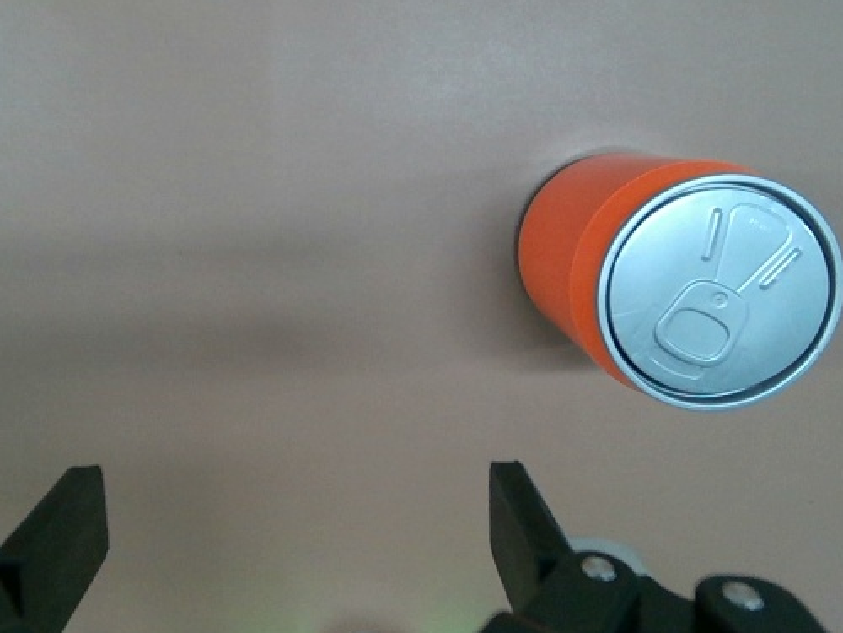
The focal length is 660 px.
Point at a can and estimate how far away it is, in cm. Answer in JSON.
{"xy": [695, 275], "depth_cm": 43.7}
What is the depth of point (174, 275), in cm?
66.9
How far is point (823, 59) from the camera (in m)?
0.60
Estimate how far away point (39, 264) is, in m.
0.67
